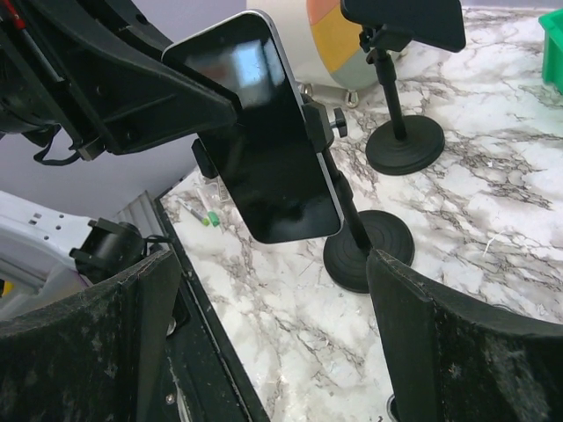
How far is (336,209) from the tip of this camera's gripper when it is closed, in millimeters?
89

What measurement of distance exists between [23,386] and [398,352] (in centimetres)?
9.6

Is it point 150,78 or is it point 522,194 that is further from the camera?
point 522,194

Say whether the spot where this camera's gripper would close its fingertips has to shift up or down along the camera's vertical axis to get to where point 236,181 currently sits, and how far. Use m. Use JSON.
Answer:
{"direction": "up", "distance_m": 0.041}

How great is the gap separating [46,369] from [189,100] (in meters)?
0.155

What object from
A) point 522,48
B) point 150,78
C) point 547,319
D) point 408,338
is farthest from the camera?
point 522,48

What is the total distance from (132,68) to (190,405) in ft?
1.281

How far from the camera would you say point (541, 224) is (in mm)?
362

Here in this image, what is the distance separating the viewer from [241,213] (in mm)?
250

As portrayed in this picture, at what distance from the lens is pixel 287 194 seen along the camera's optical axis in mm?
228

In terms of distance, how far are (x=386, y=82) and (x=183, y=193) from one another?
45.6cm

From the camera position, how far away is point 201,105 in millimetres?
191

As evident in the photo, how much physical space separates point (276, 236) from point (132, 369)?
159 millimetres

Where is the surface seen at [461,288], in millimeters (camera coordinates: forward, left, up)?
(359, -186, -79)

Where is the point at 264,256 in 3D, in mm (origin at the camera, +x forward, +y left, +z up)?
(509, 29, -63)

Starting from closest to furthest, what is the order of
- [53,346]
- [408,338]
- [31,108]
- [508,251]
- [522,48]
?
1. [53,346]
2. [408,338]
3. [31,108]
4. [508,251]
5. [522,48]

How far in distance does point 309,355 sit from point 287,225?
21.2cm

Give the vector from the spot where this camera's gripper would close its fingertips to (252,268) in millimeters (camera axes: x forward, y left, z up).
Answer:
(357, 41, -61)

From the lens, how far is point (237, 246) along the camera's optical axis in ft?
1.792

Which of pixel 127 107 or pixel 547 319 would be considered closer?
pixel 127 107

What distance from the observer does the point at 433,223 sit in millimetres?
419

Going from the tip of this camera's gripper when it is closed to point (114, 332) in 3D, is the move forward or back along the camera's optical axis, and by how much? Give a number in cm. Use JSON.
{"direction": "back", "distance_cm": 5.6}

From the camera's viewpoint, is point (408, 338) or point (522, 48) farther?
point (522, 48)

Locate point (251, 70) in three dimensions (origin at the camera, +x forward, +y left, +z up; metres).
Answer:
(0.184, 0.018, 0.077)

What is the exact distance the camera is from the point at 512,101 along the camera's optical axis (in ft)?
1.567

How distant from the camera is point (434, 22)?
350 mm

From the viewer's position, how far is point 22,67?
183 millimetres
